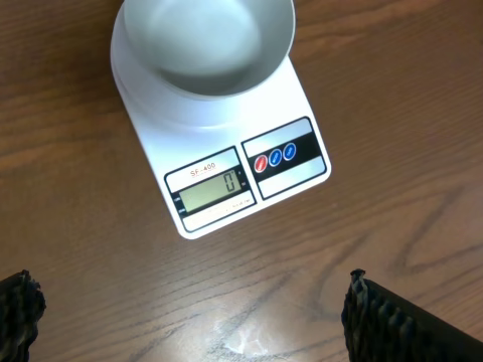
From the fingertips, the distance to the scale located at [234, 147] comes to 203 mm.
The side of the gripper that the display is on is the right.
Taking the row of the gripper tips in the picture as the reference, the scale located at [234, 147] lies above it.
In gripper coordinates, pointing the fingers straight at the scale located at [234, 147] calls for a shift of 34 mm to the right and 27 mm down.
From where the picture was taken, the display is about 285 mm away.
